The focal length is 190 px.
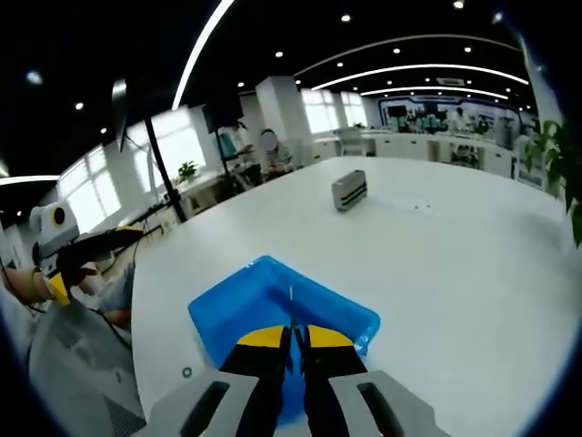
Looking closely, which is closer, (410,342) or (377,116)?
(410,342)

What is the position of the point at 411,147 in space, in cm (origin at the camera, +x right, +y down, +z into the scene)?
(149.1, -107.3, 192.6)

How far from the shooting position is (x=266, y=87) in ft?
10.722

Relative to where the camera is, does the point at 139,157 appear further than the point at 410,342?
Yes

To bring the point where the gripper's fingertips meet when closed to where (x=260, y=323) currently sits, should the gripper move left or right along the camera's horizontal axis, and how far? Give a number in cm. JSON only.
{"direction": "left", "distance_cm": 4.3}

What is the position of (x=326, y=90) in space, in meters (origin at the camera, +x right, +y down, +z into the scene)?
(1.064, -4.532, 4.839)

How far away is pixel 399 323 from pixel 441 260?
127 millimetres

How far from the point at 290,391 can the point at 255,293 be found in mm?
137

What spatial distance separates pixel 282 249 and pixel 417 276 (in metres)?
0.231

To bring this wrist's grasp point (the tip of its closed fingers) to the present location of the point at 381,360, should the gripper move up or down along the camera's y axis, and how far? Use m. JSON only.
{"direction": "down", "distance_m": 0.058}

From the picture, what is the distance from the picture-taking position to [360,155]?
2611 mm

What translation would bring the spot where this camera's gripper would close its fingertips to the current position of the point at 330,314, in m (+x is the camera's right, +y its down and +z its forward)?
(0.032, 0.017, 0.046)

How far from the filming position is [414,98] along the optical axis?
12.276 feet

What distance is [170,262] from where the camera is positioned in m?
0.402

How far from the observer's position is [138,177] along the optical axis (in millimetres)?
2966

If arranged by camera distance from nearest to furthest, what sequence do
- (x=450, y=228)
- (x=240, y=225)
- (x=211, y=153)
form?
(x=450, y=228), (x=240, y=225), (x=211, y=153)

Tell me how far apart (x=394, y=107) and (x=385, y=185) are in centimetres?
513.1

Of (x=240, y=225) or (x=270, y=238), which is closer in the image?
(x=270, y=238)

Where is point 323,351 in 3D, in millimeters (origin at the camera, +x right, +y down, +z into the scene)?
(13, 52, 71)

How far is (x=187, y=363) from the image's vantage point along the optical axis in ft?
0.544

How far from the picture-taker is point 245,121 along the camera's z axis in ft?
13.381

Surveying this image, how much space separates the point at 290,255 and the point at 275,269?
10.3 centimetres

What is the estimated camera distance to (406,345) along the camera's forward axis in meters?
0.141

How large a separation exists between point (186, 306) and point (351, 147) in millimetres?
3005

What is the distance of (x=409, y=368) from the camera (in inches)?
4.68

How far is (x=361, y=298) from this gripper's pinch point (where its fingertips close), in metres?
0.117

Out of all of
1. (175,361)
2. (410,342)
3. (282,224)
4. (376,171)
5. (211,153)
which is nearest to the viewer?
(410,342)
